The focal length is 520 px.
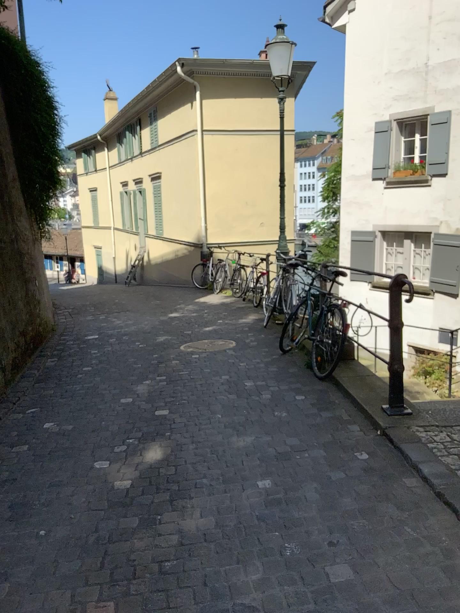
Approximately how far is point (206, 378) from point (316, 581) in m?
3.02

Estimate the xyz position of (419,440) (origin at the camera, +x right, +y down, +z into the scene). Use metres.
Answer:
(1.14, 0.82, 3.12)

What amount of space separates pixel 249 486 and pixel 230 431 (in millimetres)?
793

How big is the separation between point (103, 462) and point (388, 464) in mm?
1705

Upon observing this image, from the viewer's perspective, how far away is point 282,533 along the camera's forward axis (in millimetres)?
2332

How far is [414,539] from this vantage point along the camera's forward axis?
2.22 m

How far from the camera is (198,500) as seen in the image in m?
2.68

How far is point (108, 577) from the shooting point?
212 centimetres

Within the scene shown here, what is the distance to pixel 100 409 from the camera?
13.8ft

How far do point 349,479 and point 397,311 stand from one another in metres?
1.18

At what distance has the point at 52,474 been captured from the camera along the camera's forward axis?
309 cm

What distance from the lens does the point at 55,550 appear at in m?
2.33

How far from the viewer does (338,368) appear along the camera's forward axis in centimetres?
480

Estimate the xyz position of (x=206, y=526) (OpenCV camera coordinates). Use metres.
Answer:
(-0.12, 1.05, 2.43)

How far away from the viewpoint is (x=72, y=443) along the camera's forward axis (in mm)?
3535

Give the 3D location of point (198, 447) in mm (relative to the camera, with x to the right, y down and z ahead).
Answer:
(-206, 921, 3320)
